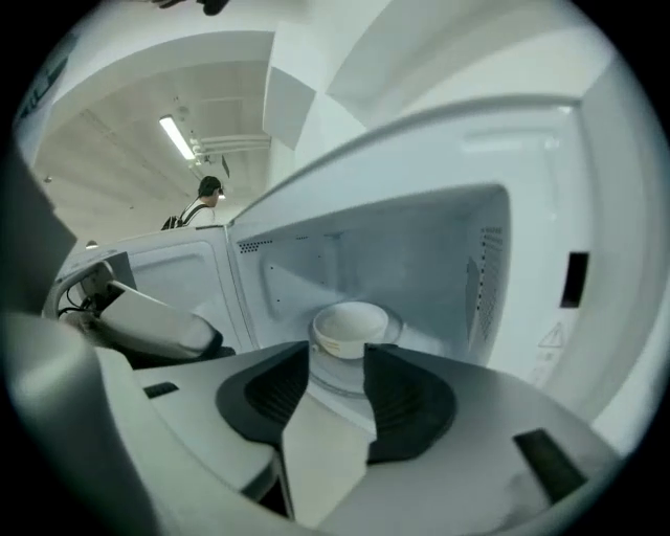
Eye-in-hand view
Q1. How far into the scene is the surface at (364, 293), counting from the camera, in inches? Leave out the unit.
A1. 15.8

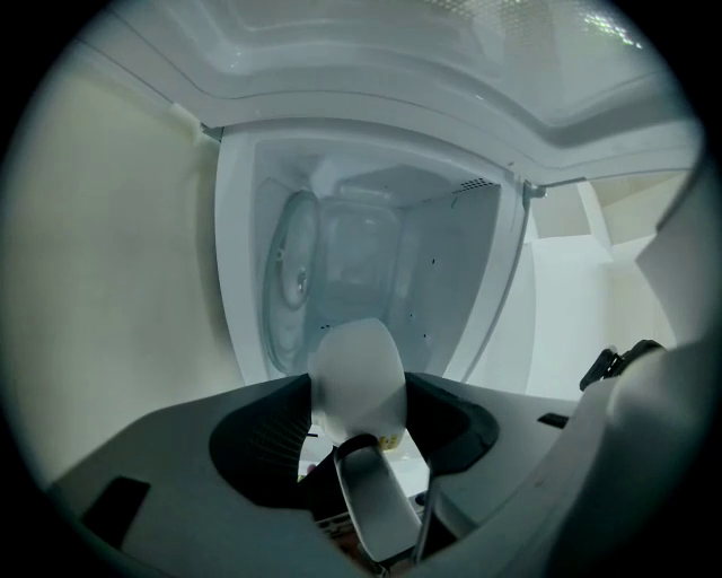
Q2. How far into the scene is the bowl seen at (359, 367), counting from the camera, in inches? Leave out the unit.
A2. 3.2

